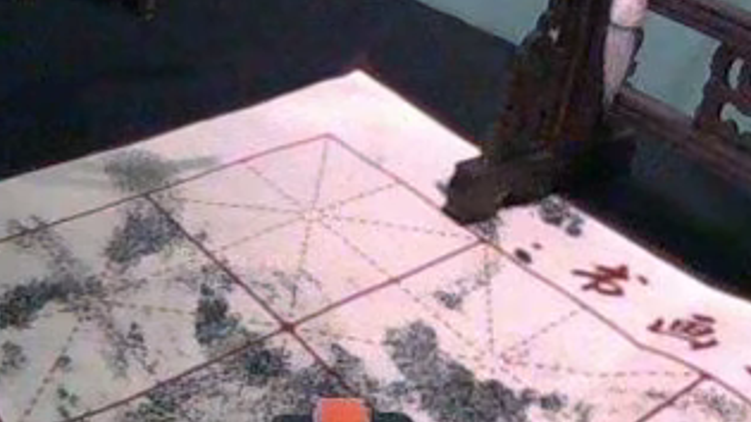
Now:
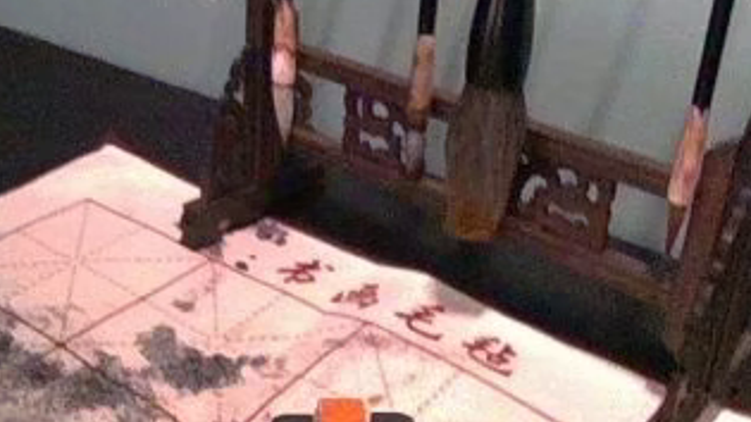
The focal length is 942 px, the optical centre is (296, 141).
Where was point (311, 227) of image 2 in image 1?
[613, 218]
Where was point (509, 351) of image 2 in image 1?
out of view
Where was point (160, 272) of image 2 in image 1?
[418, 248]
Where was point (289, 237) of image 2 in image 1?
[585, 226]
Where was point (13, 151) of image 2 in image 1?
[243, 61]
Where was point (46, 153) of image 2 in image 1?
[282, 70]
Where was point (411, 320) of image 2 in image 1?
out of view
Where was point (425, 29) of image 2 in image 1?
out of view
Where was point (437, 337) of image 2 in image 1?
out of view
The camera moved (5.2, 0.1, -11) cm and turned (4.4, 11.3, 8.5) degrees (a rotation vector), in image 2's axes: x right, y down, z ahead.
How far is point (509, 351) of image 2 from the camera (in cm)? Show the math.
Match in image 1: out of view, so can't triangulate
Depth ≈ 41.6 cm
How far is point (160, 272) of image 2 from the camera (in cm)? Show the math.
Match in image 1: (418, 248)
Lens distortion: small
Corrected for the turn = (418, 248) rotated by (-4.4, -11.3, -8.5) degrees = (252, 315)
Parallax in x = 252 − 160 = 92 px
Pixels from centre = 252 − 296 = -44 px
Depth = (focal length × move right − pixels from centre × move ahead) / parallax = (942 × 5.2 − (-44) × (-11)) / 92 = (4898.4 − 484) / 92 = 4414.4 / 92 = 48.0 cm
